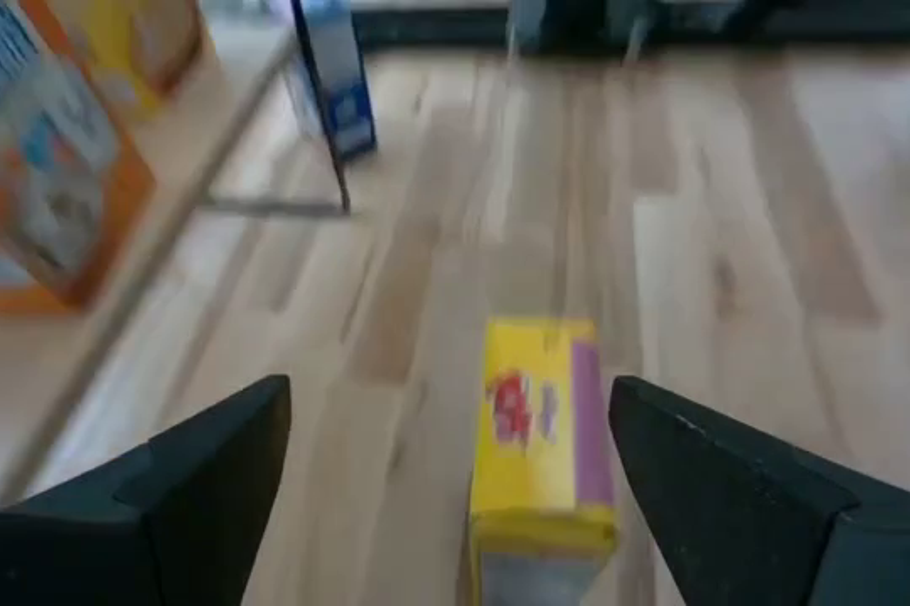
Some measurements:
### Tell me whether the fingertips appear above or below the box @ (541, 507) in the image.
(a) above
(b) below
(a)

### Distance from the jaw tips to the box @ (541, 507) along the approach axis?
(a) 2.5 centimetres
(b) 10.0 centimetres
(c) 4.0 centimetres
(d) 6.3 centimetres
(a)

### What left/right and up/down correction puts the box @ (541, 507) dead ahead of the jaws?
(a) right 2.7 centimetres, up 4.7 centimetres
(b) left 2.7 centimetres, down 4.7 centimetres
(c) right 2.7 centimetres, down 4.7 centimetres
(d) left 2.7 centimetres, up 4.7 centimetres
(c)

